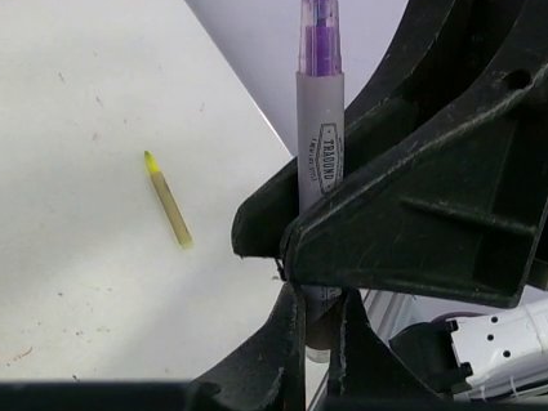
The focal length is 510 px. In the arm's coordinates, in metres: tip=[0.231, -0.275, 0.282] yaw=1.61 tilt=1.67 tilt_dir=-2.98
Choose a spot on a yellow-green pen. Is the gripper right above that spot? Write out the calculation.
Yellow-green pen: at (157, 175)
Where the gripper would land: (328, 296)
Error right in the picture ≈ 0.012 m (measured in the arm's xy plane; from this camera angle, the point appears left of the landing spot)
Error up in the picture ≈ 0.310 m
Picture right, in the arm's axes = (cos(yaw), sin(yaw)) = (cos(1.61), sin(1.61)) = (-0.039, 0.999)
Picture up, in the arm's axes = (-sin(yaw), cos(yaw)) = (-0.999, -0.039)
Move = error right × picture right + error up × picture up = 0.012 × (-0.039, 0.999) + 0.310 × (-0.999, -0.039) = (-0.310, 0.000) m
Goal = tip + move = (0.231, -0.275) + (-0.310, 0.000) = (-0.079, -0.275) m
Distance to move = √((-0.310)² + 0.000²) = 0.310 m
Lined up (within 0.02 m)? 0.310 ≥ 0.02, so no
